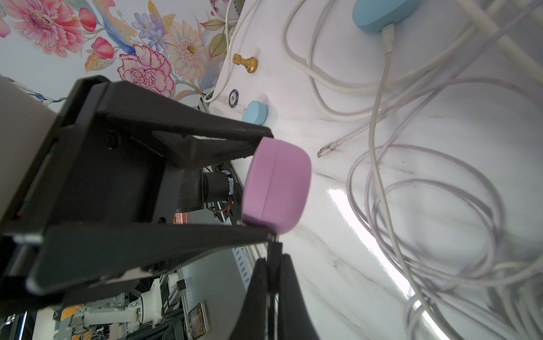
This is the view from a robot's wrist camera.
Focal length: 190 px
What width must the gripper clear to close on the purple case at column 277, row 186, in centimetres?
2.7 centimetres
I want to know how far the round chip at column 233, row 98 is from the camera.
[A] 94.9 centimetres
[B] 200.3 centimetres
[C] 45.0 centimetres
C
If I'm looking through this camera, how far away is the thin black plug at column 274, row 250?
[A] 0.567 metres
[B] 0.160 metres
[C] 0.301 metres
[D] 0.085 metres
D
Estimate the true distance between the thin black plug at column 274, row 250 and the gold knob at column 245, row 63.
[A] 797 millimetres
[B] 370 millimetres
B
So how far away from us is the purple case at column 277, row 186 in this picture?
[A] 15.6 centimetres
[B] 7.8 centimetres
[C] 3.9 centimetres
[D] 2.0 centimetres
B
